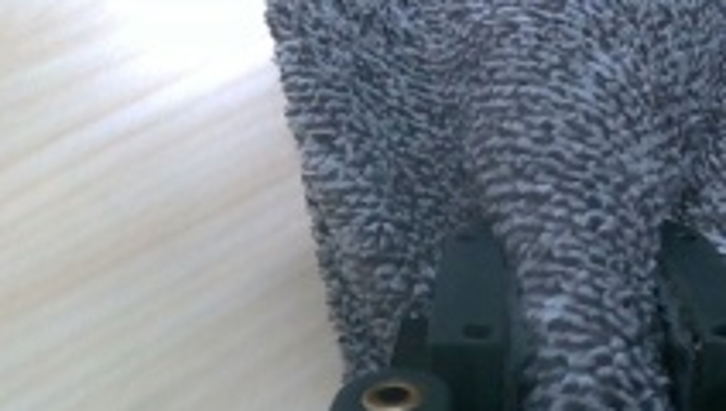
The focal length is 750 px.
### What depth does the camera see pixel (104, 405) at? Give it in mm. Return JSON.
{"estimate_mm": 172}

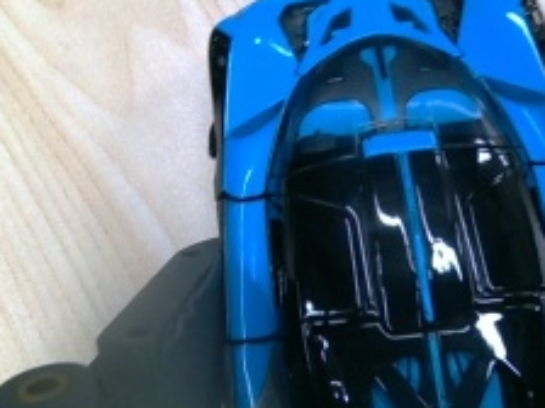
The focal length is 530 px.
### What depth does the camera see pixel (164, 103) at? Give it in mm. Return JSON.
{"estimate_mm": 135}

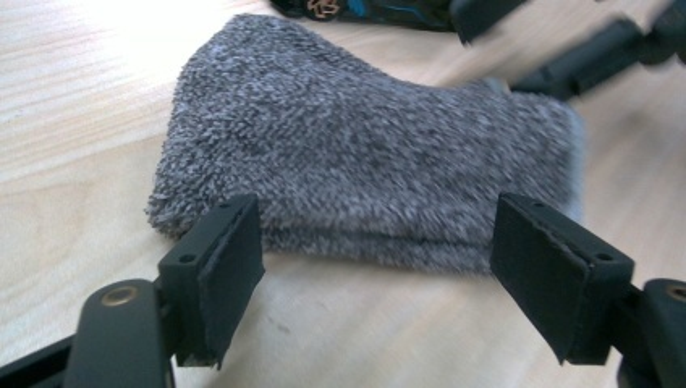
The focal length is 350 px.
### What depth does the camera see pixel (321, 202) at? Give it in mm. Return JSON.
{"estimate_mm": 102}

